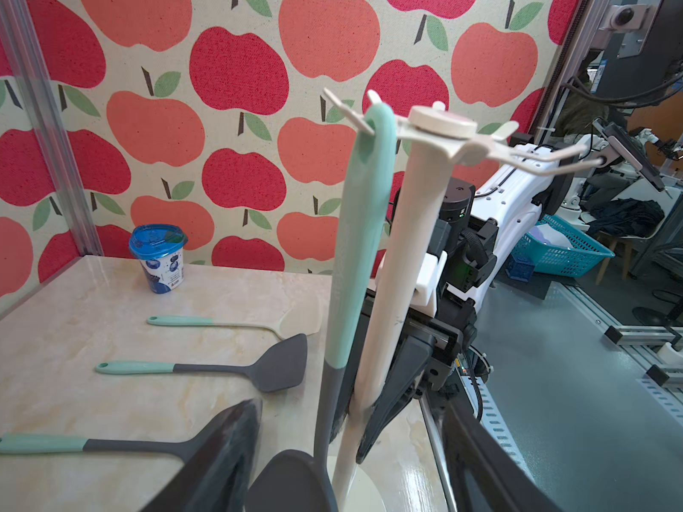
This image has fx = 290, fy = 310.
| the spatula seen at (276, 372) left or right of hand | left |
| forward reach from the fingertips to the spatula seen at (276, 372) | 25.6 centimetres |
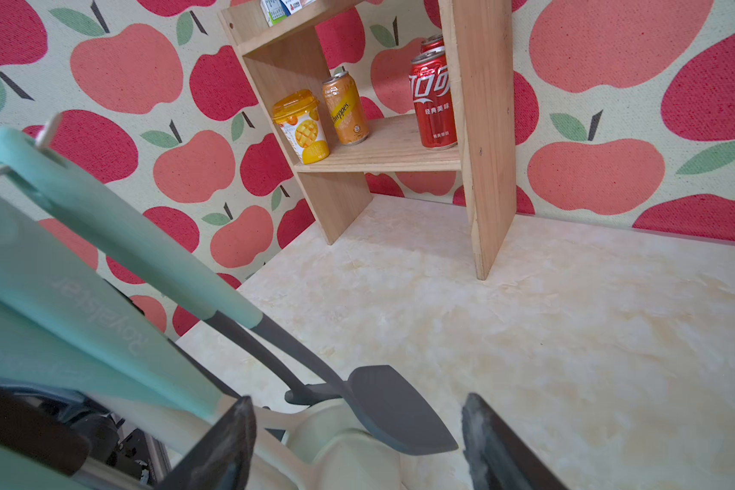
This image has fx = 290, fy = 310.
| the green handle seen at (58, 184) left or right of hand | left |
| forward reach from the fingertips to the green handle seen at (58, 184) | 3.3 centimetres |
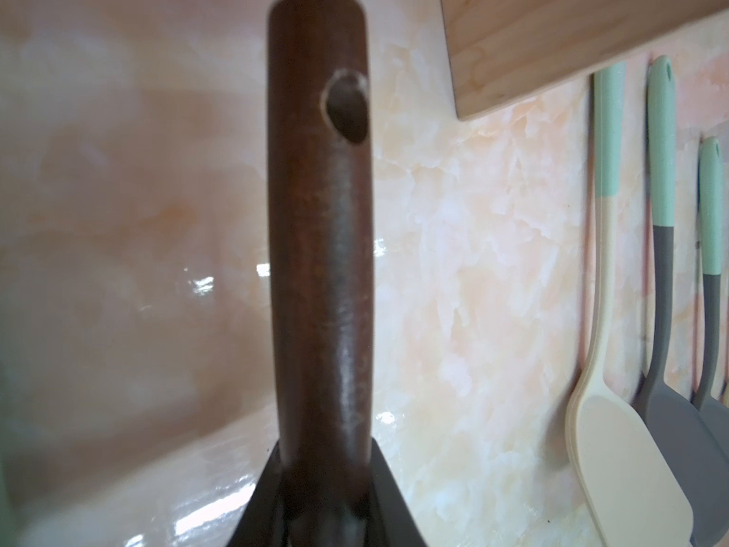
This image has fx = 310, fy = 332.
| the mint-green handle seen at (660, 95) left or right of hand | right |
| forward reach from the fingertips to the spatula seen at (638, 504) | 4.4 centimetres |
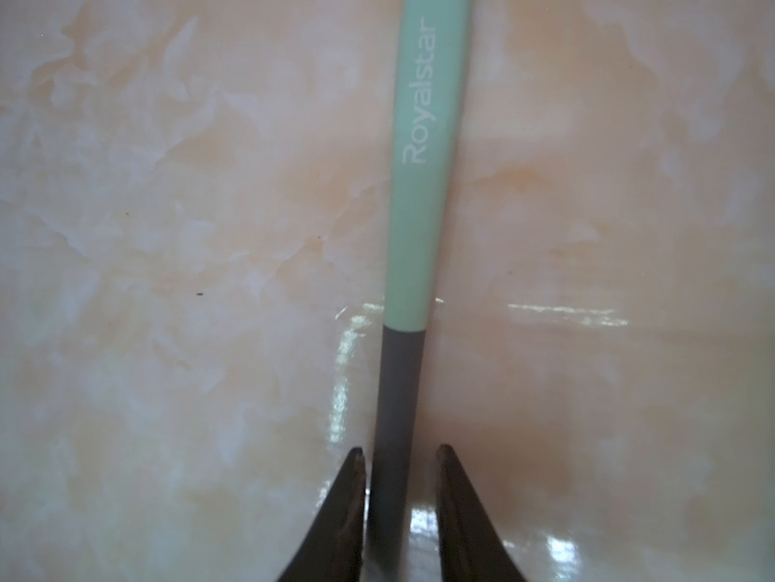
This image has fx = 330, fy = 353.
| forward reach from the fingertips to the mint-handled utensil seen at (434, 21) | 4.2 centimetres |
